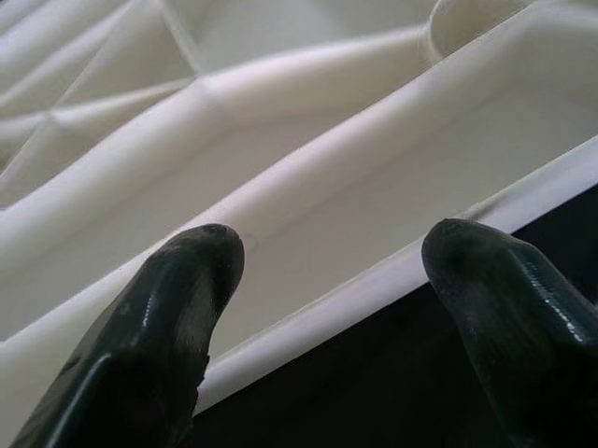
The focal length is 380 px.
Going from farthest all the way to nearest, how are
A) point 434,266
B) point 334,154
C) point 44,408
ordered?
point 334,154
point 434,266
point 44,408

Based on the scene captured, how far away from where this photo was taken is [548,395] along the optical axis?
0.196 feet

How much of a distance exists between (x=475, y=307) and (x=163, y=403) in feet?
0.20

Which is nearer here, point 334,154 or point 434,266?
point 434,266

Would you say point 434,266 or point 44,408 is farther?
point 434,266

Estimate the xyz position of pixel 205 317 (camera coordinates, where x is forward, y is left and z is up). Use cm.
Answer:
(7.4, 1.9, -1.8)

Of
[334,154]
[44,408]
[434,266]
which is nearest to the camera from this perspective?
[44,408]

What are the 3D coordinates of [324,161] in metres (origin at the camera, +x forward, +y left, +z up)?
(0.213, -0.011, 0.035)

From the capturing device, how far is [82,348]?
0.06 metres

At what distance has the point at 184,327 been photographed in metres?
0.07

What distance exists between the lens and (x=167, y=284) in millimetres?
67

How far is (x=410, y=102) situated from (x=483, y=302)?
151mm

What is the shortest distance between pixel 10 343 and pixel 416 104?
300 millimetres

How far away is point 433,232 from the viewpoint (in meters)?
0.10

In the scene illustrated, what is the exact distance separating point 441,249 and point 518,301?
29mm

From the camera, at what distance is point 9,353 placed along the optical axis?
0.25m

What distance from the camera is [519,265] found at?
0.220 ft

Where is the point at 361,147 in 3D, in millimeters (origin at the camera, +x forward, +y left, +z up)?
(211, -31, 42)

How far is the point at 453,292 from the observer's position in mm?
86

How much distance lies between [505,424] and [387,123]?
6.45 inches

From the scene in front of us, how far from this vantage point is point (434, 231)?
0.10m

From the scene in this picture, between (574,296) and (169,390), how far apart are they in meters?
0.07
